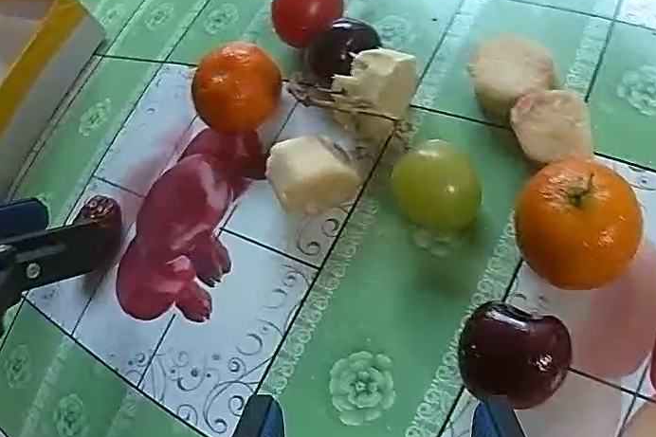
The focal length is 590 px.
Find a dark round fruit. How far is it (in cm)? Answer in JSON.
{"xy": [328, 56], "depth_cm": 20.5}
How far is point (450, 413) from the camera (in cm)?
16.4
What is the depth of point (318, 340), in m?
0.19
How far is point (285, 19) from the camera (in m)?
0.22
